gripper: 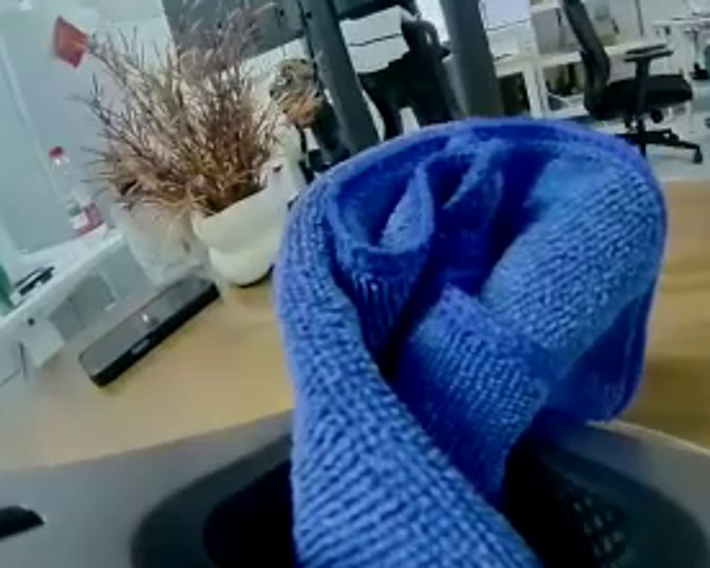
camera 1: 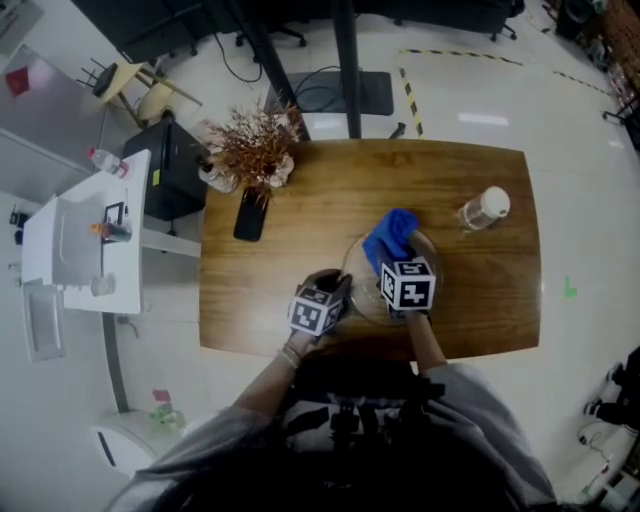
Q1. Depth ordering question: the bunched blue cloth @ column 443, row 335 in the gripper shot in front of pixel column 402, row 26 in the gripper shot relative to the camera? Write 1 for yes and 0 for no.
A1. 1

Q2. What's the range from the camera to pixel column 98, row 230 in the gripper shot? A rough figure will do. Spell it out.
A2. thirty-two inches

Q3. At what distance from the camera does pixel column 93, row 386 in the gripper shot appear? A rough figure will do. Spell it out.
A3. fourteen inches

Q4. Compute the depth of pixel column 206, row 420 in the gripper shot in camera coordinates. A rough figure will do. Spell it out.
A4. ten inches

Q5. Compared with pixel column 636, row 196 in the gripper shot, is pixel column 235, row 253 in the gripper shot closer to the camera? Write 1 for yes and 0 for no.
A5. 0

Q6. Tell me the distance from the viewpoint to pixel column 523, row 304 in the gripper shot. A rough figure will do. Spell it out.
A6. three inches

